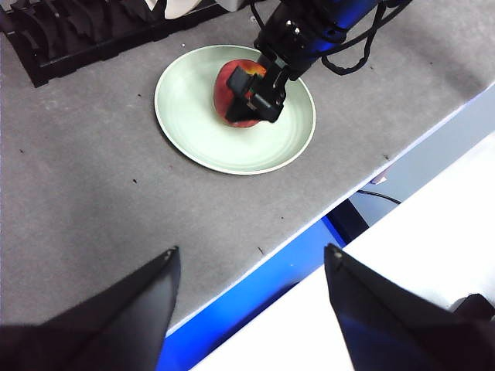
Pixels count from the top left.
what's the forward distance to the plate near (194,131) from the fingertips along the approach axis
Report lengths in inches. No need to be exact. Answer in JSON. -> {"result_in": 12}
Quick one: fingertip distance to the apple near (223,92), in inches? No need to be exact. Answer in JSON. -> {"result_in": 12}
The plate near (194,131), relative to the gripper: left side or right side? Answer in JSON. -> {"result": "left"}
